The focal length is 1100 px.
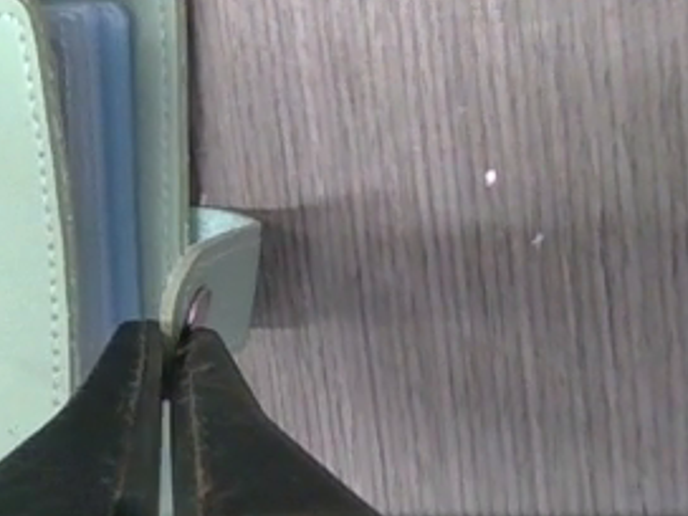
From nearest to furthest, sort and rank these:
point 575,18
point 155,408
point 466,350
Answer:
point 155,408 < point 575,18 < point 466,350

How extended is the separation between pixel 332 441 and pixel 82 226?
5.8 cm

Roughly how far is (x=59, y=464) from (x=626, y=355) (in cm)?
10.2

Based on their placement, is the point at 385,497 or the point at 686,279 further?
the point at 385,497

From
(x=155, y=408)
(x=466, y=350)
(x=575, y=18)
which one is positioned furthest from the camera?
(x=466, y=350)

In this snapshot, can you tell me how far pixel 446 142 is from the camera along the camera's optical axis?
17.0cm

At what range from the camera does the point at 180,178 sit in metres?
0.179

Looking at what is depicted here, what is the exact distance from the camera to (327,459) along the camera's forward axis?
0.632 ft

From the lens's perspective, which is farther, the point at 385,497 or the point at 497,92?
the point at 385,497

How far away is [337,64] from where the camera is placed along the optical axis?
171 millimetres

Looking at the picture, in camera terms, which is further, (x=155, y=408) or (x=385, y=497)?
(x=385, y=497)

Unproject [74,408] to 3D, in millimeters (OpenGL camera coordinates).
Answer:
(-27, -15, -108)

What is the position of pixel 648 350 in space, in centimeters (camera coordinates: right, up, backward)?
(4.4, -1.3, -16.9)

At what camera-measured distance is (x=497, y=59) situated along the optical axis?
6.44 inches

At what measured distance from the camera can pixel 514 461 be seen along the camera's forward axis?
0.181 m

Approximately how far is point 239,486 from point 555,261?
0.300ft

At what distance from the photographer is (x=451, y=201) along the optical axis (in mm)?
172

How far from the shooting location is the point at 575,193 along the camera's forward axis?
0.166m

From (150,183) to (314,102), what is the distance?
0.101 feet

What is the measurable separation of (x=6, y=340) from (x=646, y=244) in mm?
100

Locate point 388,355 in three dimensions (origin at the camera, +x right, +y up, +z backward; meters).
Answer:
(0.007, -0.016, -0.183)

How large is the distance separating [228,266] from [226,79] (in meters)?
0.033

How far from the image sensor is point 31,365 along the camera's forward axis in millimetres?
172
